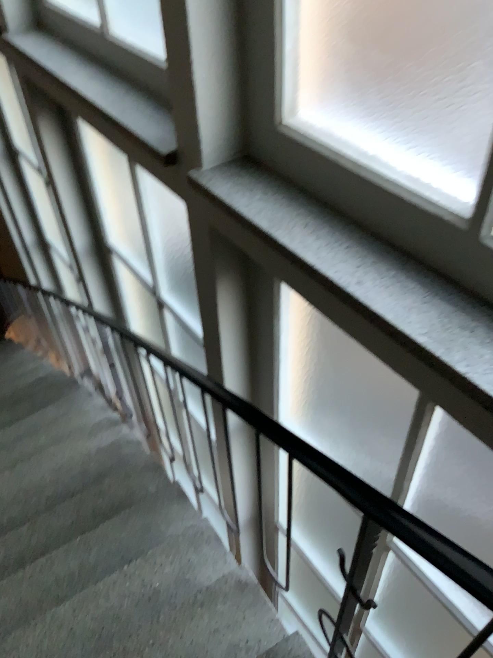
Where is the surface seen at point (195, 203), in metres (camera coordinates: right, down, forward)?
(-0.16, -0.37, 1.71)

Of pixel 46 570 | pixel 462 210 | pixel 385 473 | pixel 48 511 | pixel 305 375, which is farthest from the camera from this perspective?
pixel 48 511

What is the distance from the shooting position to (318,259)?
1216mm

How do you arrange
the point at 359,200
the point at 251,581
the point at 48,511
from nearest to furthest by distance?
the point at 359,200, the point at 251,581, the point at 48,511

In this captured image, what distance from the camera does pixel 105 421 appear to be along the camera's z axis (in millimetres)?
3520

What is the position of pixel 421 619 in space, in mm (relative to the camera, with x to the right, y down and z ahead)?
(693, 1172, 2166)

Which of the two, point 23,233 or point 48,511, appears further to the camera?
point 23,233

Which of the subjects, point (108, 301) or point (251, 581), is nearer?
point (251, 581)

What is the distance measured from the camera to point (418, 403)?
4.53 feet

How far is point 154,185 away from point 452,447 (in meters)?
1.67

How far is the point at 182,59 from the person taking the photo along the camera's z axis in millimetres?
1395

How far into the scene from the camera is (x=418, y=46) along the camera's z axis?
1.01 m

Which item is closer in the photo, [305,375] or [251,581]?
[251,581]

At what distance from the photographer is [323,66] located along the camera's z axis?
49.7 inches

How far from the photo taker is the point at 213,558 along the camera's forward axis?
2.06 m

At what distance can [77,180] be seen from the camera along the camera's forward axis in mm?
3055

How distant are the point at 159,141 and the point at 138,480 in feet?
5.51

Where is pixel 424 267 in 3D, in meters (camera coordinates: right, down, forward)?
(0.38, -0.12, 1.18)

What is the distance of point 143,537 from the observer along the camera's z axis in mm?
2264

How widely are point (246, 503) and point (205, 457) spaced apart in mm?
658

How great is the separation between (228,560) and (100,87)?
1814 millimetres

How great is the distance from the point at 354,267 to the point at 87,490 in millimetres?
2106

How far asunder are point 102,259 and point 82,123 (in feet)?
2.90
